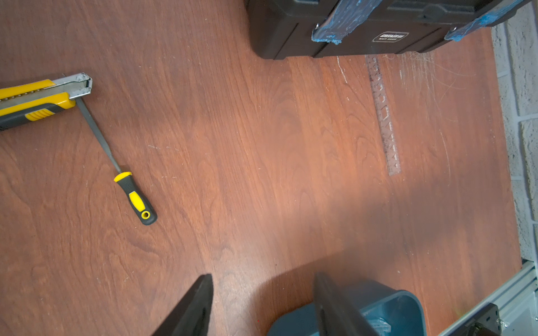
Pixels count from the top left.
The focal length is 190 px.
Suppose a sheet of paper hides the photo's right half. Would most of the black toolbox at [402, 26] be hidden?
Yes
Suppose the black toolbox at [402, 26] gets nudged to the left in the picture; would it end up more centred?
Yes
